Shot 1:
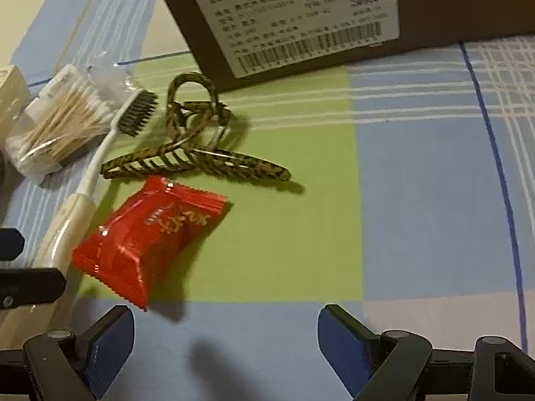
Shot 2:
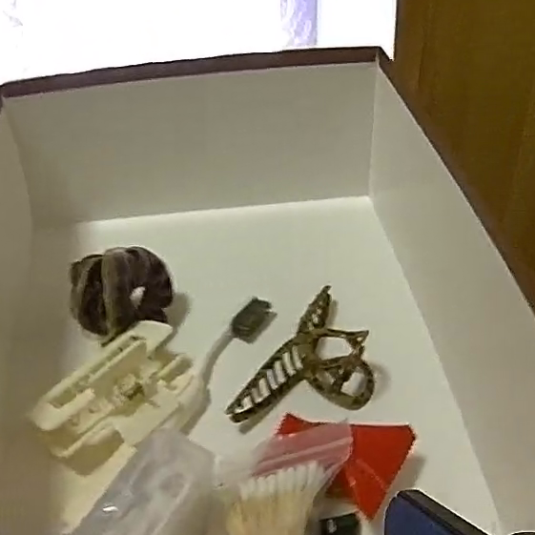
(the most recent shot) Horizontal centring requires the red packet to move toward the left.
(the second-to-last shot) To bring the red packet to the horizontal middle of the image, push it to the right.
